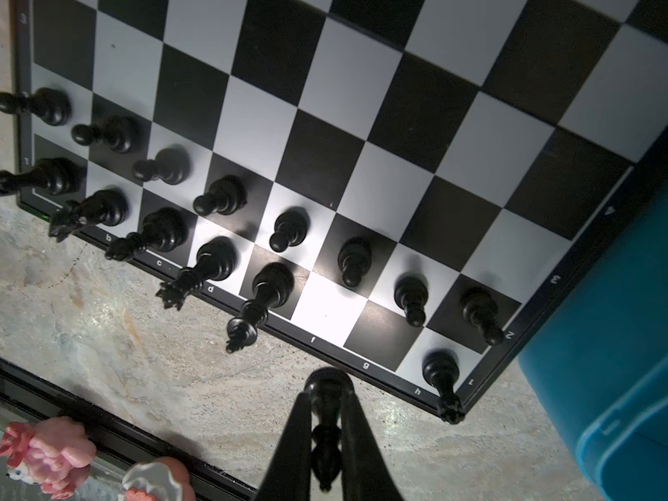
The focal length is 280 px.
> Is it point (527, 54) or point (474, 466) that's closer to the camera? Return JSON.
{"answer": "point (527, 54)"}
> How far is point (316, 28) to point (474, 466)? (in meters) Return JSON.
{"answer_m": 0.253}
> From the camera, how far is point (549, 37)? (in meters) Return JSON.
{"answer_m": 0.100}
> Along the viewing direction, how far away is point (27, 51)? (in meters) Return JSON.
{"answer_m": 0.126}
> Find the depth of point (316, 28). (in meters) Return JSON.
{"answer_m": 0.108}
> Of the two, point (468, 76) and point (127, 134), which one is farther back? Return JSON.
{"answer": "point (127, 134)"}
> Point (27, 51) is how far from point (549, 37)? (in meters) Return JSON.
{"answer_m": 0.220}
